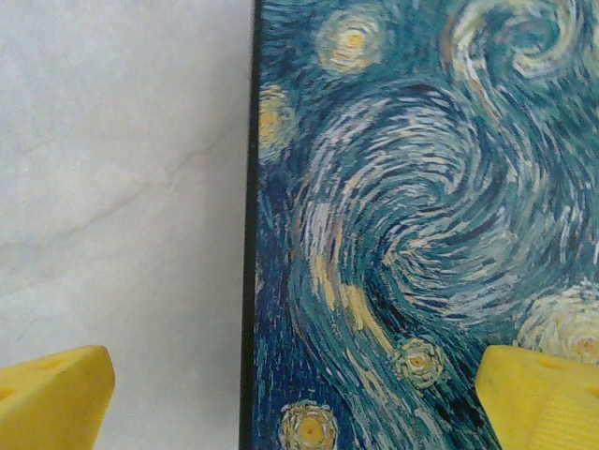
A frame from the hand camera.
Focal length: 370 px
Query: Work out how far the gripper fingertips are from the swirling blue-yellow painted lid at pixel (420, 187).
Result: 0.06m
